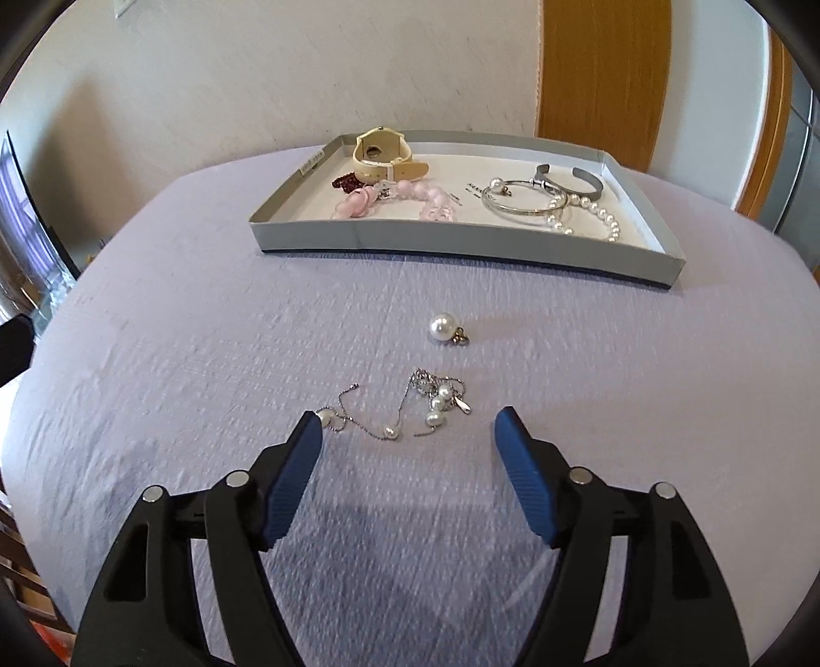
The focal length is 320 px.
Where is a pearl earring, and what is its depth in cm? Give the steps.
Pixel: (442, 327)
Edge pixels: (429, 324), (464, 330)
Span in the image = sqrt((464 - 429)^2 + (330 - 324)^2) = 36 px
Real span: about 1.7 cm
Depth = focal length * real span / span in the image = 320 * 1.7 / 36 = 15.1 cm
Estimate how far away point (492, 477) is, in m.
0.110
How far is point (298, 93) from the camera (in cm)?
32.2
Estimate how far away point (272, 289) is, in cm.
18.7
